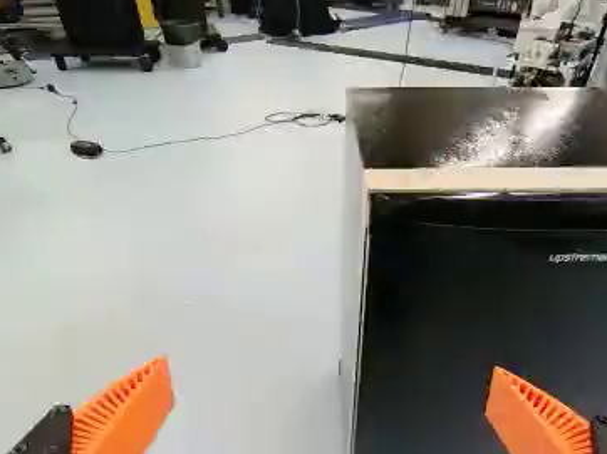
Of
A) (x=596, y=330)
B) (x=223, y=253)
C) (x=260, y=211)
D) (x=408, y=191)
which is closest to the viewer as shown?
(x=408, y=191)

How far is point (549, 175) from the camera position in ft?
1.469

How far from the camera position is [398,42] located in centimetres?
543.1

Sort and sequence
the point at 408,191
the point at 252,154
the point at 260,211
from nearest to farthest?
the point at 408,191, the point at 260,211, the point at 252,154

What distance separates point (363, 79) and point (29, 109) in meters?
2.784

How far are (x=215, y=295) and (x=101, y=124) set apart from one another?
2158 mm

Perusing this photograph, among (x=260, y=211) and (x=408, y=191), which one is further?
(x=260, y=211)

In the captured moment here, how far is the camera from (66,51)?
171.62 inches

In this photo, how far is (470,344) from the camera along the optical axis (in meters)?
0.495

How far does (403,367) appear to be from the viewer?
0.526 metres

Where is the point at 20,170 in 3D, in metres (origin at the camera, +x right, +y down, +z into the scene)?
(-1.587, -0.303, 2.440)

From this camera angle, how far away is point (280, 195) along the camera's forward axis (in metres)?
2.100

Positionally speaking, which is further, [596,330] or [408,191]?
[596,330]

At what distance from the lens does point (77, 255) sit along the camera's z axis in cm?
169.9

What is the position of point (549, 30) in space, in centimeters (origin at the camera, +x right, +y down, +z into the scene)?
(153.5, -121.2, 256.5)

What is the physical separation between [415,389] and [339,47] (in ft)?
17.064

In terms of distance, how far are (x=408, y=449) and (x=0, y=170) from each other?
2.700m

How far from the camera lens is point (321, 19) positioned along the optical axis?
5.773 metres

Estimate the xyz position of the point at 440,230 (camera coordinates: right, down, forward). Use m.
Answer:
(0.141, 0.005, 0.408)

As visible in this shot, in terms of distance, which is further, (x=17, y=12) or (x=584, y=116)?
(x=17, y=12)

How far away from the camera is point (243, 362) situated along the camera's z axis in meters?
1.181

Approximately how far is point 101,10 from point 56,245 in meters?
3.040

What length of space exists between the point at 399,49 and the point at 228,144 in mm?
3346
